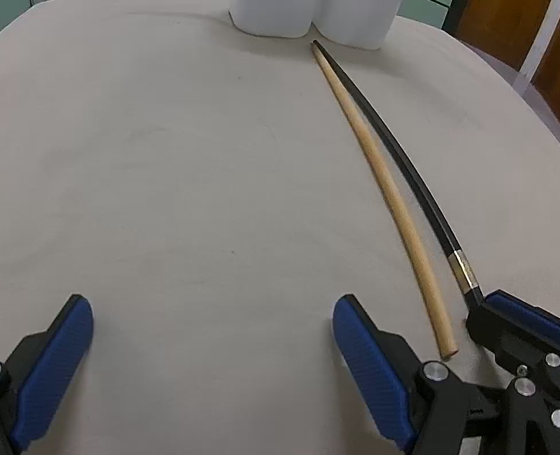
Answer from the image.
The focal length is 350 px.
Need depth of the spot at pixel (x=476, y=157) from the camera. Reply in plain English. Estimated at 213 millimetres.
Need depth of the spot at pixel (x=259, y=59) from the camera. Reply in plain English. Estimated at 224 millimetres.
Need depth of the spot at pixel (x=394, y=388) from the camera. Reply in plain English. Estimated at 76 millimetres.
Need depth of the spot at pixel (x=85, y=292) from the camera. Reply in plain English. Estimated at 109 millimetres.
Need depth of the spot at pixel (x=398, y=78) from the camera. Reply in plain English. Estimated at 253 millimetres.
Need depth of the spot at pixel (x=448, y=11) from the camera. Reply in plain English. Estimated at 1610 millimetres.
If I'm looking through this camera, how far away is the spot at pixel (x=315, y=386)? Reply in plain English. 109 millimetres, roughly.
